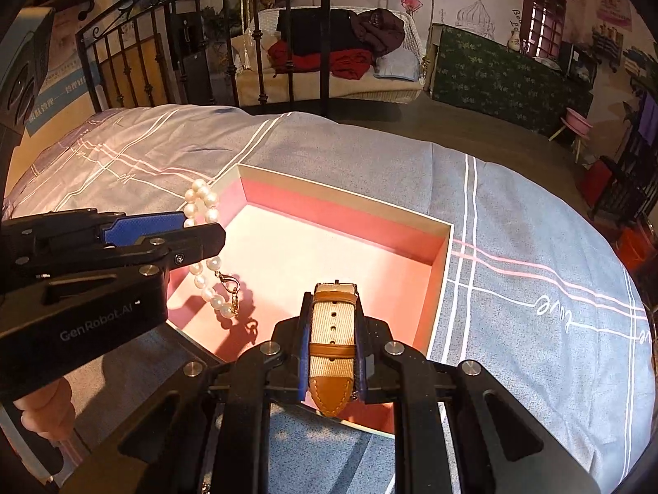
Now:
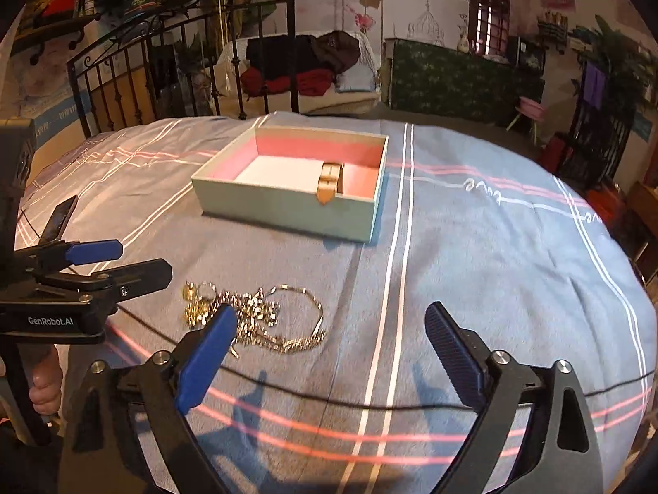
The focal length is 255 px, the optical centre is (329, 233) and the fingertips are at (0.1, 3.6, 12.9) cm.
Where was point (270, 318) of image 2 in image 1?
out of view
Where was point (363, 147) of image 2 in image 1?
[408, 231]
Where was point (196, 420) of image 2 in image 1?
out of view
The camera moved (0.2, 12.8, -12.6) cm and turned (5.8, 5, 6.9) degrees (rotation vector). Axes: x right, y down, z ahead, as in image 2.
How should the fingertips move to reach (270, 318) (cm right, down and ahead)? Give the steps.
Match in image 1: out of view, so can't triangulate
Depth by eye: about 17.8 cm
Right of the camera: about -4.3 cm
Down from the camera: about 6.3 cm
Offset = (right, down, depth) - fingertips = (-4.3, 6.3, 17.8) - (0.1, 3.6, 12.9) = (-4.4, 2.7, 4.9) cm
Between the fingers? no
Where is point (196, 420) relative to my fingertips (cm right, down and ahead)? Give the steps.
Match in image 1: out of view, so can't triangulate
Depth by eye: about 10.9 cm
Right of the camera: about -8.2 cm
Down from the camera: about 11.5 cm
Offset = (right, down, depth) - fingertips = (-8.2, 11.5, 10.9) - (0.1, 3.6, 12.9) = (-8.3, 7.9, -2.0) cm
Between the fingers? no
